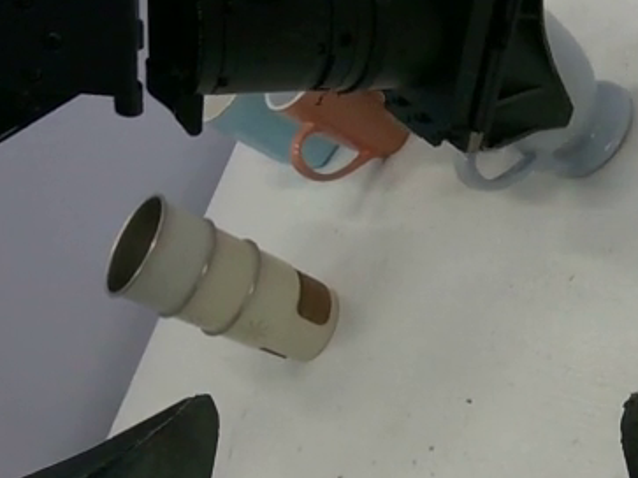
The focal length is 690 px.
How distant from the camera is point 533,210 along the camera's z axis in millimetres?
430

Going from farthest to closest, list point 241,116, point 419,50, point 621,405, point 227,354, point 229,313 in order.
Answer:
point 227,354 → point 241,116 → point 229,313 → point 621,405 → point 419,50

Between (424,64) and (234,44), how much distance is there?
0.269ft

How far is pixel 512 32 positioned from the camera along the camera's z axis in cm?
28.9

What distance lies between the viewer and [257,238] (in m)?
0.71

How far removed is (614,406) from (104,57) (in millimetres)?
272

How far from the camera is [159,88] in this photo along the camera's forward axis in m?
0.26

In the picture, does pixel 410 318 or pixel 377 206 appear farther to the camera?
pixel 377 206

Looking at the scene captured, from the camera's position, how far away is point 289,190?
0.71m

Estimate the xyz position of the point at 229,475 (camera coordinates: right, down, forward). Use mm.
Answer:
(-74, 197, 576)

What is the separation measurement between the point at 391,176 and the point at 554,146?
19.9 centimetres

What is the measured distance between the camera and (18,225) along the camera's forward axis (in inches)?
31.02

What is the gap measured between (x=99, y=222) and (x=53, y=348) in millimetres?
150

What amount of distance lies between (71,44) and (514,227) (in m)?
0.29

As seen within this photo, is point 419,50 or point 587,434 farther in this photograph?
point 587,434

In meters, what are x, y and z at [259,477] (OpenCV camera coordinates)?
(-0.047, 0.188, 0.542)

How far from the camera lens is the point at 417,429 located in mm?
428

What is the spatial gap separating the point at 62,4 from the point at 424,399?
0.31 metres

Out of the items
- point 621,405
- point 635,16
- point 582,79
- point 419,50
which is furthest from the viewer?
point 635,16

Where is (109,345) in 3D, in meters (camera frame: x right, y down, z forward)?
(-0.241, 0.126, 0.841)

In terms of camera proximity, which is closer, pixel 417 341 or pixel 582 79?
pixel 582 79

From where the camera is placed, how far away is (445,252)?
1.575ft

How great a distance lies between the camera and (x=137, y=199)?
0.85 meters
